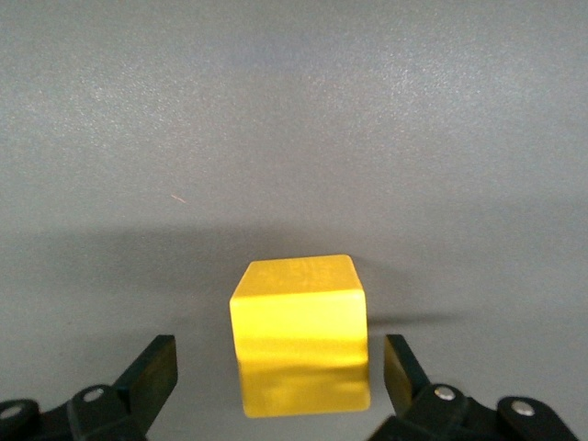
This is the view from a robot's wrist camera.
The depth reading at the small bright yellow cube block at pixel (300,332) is 4.9 inches.
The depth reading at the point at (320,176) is 6.8 inches.
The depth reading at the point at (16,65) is 6.5 inches.
